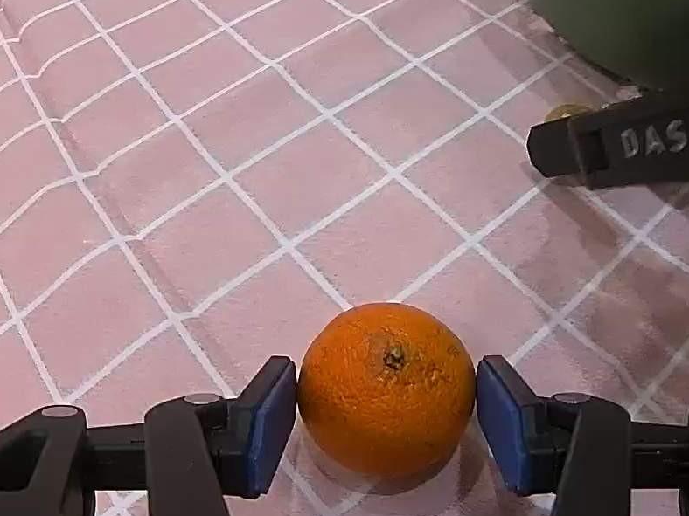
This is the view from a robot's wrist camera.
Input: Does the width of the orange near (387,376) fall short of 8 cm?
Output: Yes
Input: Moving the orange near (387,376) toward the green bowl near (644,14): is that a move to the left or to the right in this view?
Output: Right
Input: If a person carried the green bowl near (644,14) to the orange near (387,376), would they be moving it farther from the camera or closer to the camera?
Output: Closer
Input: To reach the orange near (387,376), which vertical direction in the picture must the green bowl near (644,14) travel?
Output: Down
